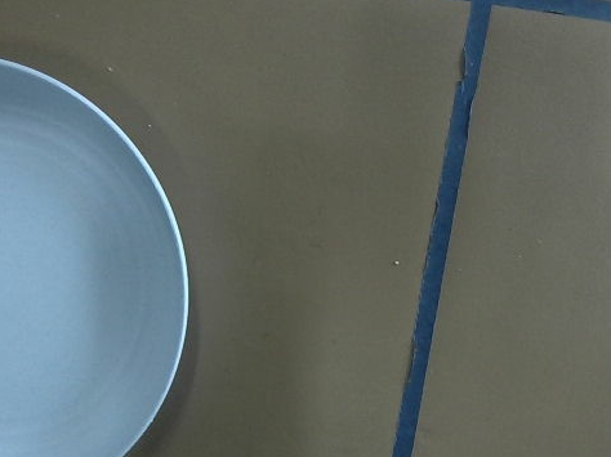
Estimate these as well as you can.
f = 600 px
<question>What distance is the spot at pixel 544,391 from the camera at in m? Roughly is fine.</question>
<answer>Close to 0.30 metres.</answer>
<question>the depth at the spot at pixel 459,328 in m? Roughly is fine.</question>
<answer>Around 0.30 metres.</answer>
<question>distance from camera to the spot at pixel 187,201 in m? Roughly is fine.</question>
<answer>The camera is 0.32 metres from the spot at pixel 187,201.</answer>
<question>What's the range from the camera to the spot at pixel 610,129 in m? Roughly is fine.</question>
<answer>It's 0.29 metres away.</answer>
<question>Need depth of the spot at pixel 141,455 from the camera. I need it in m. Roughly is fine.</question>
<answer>Roughly 0.33 metres from the viewpoint.</answer>
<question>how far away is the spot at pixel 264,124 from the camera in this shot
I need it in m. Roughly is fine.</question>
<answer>0.31 metres.</answer>
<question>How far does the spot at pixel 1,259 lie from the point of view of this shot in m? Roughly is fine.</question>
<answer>Estimated at 0.32 metres.</answer>
